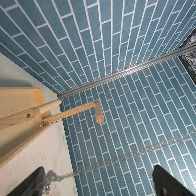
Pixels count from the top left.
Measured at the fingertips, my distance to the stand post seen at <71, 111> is 13 inches.
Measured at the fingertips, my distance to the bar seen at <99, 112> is 6 inches.
